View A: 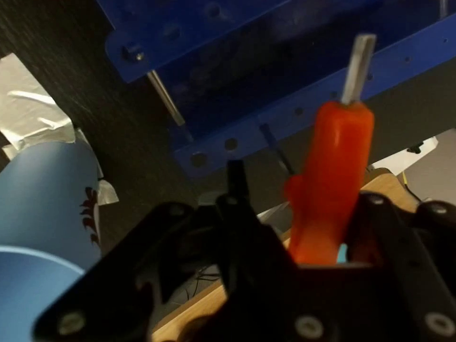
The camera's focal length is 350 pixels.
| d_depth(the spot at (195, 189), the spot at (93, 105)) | 57 mm. |
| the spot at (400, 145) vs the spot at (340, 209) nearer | The spot at (340, 209). |
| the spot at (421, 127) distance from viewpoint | 303 mm. |
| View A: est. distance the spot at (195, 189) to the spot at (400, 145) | 185 mm. |
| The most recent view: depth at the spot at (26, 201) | 173 mm. |
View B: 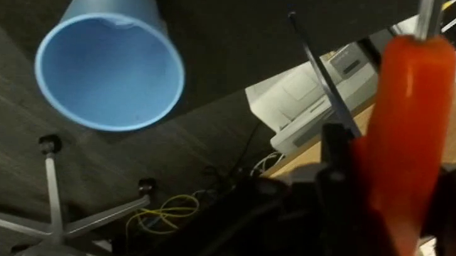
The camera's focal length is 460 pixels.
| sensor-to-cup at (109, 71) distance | 367 mm. |
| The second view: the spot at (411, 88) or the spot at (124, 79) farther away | The spot at (124, 79). |
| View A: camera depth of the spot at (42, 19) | 208 mm. |
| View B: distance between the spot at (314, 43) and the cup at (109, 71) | 197 mm. |
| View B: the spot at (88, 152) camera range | 1481 mm. |
